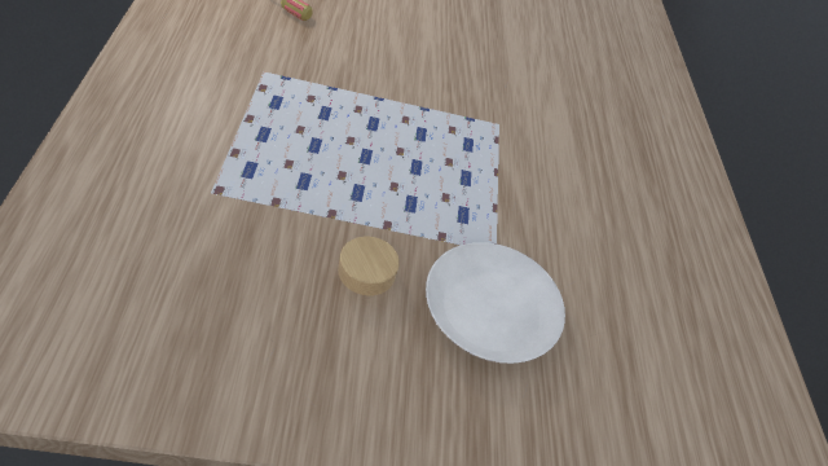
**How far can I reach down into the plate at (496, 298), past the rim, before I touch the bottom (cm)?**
1.5 centimeters

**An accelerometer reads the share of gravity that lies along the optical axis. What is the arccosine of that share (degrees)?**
42 deg

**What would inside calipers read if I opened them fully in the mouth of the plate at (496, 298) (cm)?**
13.3 centimeters

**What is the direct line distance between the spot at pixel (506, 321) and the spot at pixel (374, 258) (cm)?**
13.9 centimeters

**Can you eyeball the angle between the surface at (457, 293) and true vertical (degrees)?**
90 deg

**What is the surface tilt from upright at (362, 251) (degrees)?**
90 deg

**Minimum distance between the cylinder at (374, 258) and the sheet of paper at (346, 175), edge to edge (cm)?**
3.0 centimeters

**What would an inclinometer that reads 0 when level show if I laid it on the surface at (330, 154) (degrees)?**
0 deg

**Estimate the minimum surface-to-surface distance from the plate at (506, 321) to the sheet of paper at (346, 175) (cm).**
1.5 centimeters

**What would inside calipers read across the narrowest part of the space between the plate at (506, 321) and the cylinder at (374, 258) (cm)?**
2.9 centimeters

